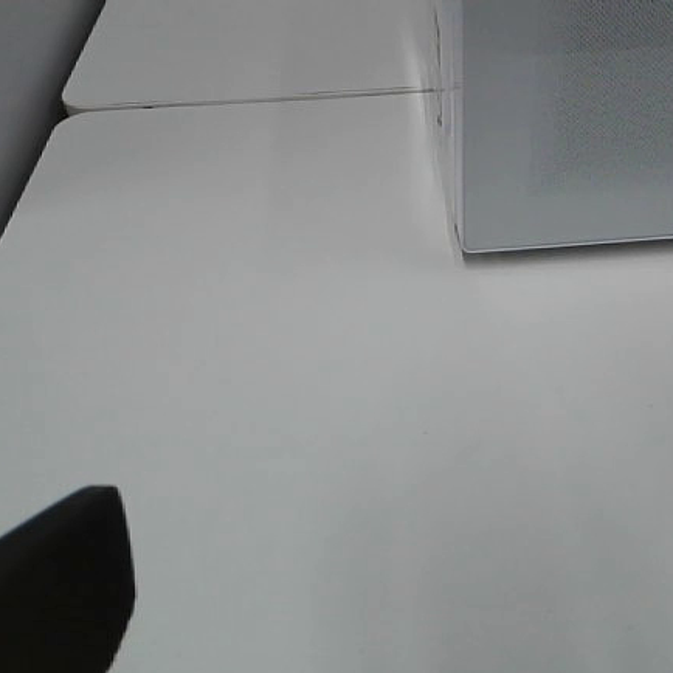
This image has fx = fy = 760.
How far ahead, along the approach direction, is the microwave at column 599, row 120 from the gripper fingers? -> 36.3cm
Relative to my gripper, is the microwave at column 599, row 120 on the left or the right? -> right
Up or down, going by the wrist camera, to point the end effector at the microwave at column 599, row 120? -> up
